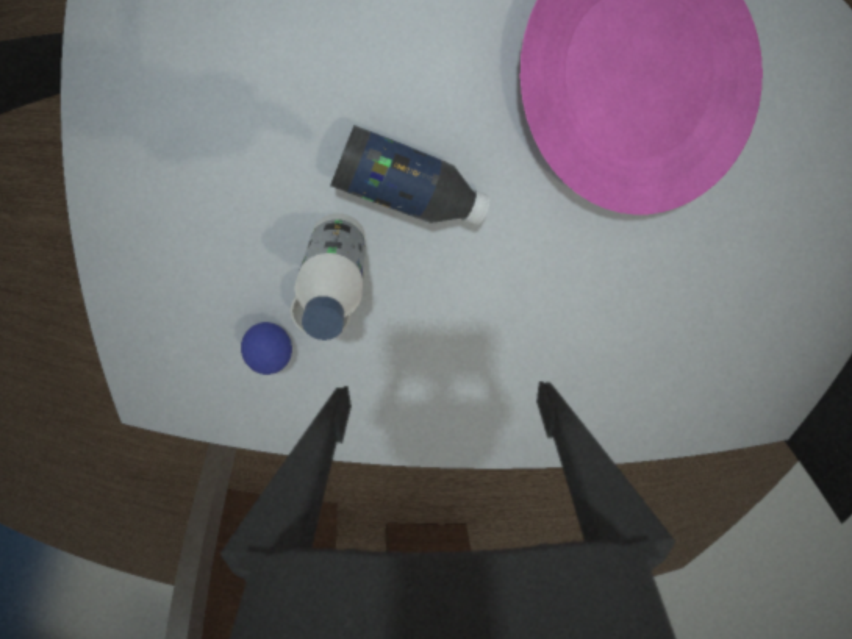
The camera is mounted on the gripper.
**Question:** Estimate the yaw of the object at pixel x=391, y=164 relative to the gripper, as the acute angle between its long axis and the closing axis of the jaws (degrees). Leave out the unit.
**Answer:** 26

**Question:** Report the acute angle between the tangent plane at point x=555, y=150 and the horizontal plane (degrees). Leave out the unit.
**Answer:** 30

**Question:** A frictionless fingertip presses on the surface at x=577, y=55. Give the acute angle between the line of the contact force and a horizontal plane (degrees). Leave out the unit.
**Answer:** 90

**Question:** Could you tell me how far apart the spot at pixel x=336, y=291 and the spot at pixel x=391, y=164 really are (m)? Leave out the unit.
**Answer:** 0.11

